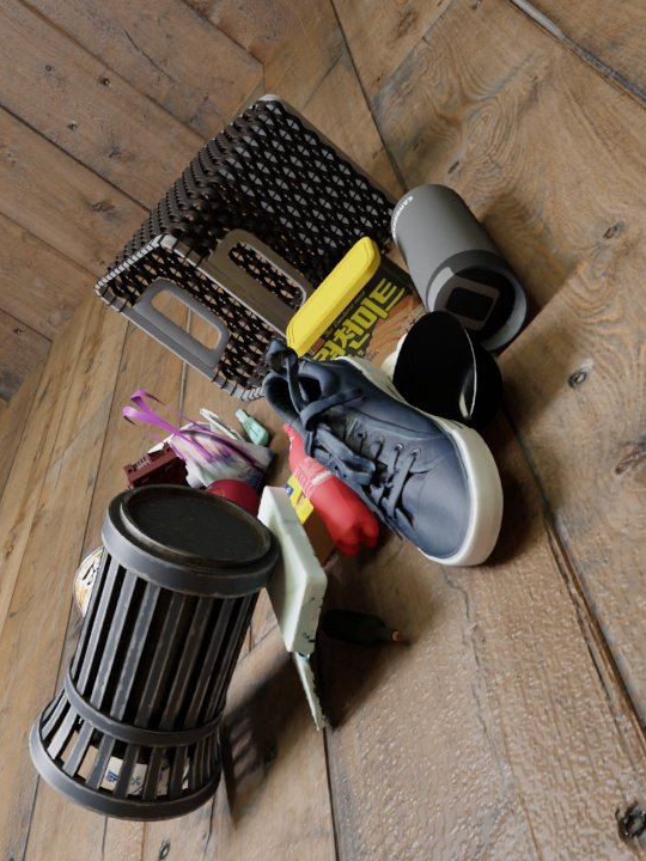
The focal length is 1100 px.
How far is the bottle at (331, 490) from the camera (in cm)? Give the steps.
Edges: (284, 424), (361, 549)
Physical size ≈ 13.0 cm
Apparent size = √((361 - 284)² + (549 - 424)²) = 147 px
Distance from the camera = focal length · physical size / apparent size = 1100 · 13.0 / 147 = 97.3 cm
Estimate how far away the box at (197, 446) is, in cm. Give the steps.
Edges: (138, 404), (256, 487)
Physical size ≈ 18.1 cm
Apparent size = √((256 - 138)² + (487 - 404)²) = 144 px
Distance from the camera = focal length · physical size / apparent size = 1100 · 18.1 / 144 = 138.3 cm
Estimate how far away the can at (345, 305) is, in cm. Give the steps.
Edges: (387, 256), (300, 356)
Physical size ≈ 13.3 cm
Apparent size = √((387 - 300)² + (356 - 256)²) = 133 px
Distance from the camera = focal length · physical size / apparent size = 1100 · 13.3 / 133 = 110.0 cm
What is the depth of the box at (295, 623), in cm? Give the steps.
Edges: (283, 488), (317, 727)
Physical size ≈ 19.9 cm
Apparent size = √((317 - 283)² + (727 - 488)²) = 241 px
Distance from the camera = focal length · physical size / apparent size = 1100 · 19.9 / 241 = 90.8 cm
